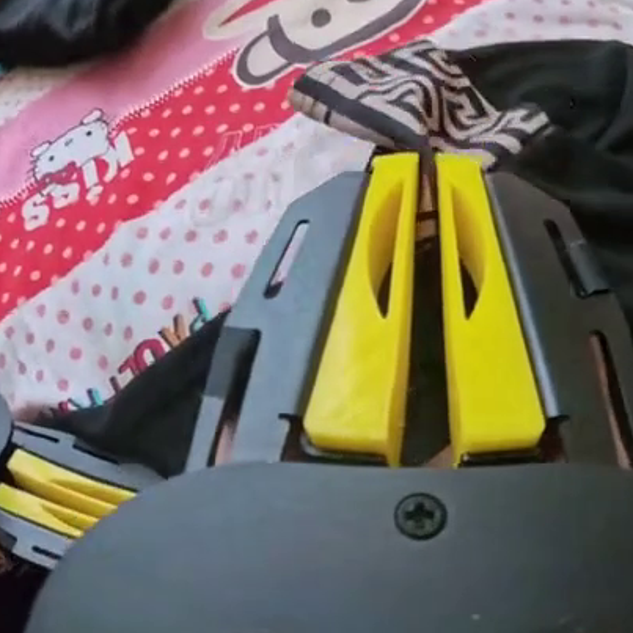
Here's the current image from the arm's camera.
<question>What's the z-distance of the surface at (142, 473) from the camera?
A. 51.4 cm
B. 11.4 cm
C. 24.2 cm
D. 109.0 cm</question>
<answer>C.</answer>
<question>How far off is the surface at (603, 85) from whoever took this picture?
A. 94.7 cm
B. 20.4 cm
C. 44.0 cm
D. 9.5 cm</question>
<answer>B.</answer>
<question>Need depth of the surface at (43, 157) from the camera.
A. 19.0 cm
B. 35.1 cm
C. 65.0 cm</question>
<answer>B.</answer>
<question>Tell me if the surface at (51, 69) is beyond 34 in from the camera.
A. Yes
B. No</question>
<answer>B.</answer>
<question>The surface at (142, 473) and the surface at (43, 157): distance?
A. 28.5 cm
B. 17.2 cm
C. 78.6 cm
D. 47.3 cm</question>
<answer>A.</answer>
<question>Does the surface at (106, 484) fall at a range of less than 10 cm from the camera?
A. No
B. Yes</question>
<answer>A.</answer>
